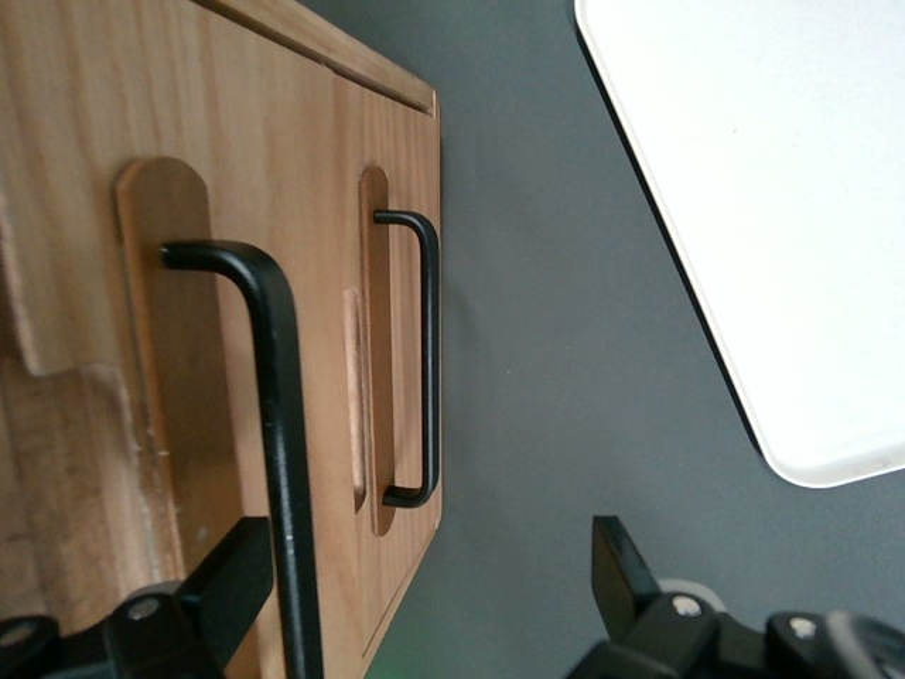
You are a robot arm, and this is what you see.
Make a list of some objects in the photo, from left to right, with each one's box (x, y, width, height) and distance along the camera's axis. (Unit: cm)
- wooden cabinet: [0, 0, 441, 679], 14.2 cm
- white tray: [576, 0, 329, 487], 33.7 cm

